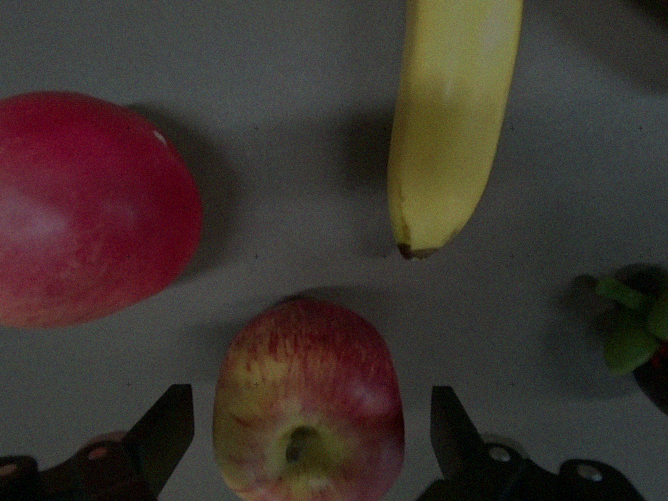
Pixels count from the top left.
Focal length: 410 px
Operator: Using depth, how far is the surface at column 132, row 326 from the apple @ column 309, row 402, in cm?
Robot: Around 11cm
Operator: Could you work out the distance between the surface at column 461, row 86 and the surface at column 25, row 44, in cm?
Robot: Around 16cm
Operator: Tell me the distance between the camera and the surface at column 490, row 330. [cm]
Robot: Around 19cm
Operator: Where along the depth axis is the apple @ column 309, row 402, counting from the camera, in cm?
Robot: Around 12cm
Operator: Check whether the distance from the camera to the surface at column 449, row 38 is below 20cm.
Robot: Yes
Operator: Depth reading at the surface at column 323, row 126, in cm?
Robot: Around 16cm
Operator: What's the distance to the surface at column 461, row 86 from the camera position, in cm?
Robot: Around 12cm
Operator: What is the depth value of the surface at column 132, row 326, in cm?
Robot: Around 19cm
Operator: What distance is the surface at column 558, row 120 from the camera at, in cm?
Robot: Around 16cm
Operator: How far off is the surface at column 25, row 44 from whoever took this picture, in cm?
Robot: Around 16cm
